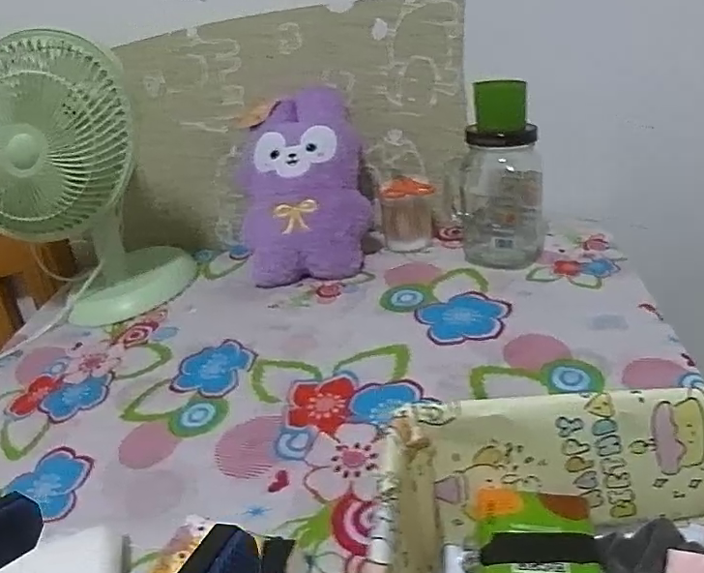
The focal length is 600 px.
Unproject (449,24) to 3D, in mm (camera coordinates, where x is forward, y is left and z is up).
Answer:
(638, -97, 305)

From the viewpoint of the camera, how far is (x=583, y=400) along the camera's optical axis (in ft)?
0.78

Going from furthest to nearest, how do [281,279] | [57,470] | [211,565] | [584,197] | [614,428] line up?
[584,197] → [281,279] → [57,470] → [614,428] → [211,565]

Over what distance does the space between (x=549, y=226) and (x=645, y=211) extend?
138 mm

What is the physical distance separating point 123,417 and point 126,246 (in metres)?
0.40

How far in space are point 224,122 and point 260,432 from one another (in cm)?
44.0

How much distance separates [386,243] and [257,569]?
58.3 centimetres

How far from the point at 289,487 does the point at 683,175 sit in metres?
0.61

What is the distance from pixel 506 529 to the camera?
228mm

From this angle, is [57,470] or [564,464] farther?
[57,470]

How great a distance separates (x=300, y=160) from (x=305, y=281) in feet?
0.42

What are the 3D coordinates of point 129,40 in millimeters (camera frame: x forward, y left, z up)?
(680, 296, 314)

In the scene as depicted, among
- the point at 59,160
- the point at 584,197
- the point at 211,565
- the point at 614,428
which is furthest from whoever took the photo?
the point at 584,197

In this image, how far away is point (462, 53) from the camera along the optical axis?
2.133 feet

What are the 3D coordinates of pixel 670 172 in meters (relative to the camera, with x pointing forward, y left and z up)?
(0.667, -0.392, 0.155)

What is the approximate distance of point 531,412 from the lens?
0.786 feet

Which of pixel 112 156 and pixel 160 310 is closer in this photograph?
pixel 112 156

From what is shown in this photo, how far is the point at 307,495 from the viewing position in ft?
1.15

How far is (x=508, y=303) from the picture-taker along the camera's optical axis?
530 mm

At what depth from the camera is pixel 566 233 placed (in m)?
0.66

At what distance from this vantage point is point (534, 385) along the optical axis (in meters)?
0.41

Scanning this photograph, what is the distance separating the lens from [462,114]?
68.0cm

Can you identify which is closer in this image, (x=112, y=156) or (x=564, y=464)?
(x=564, y=464)
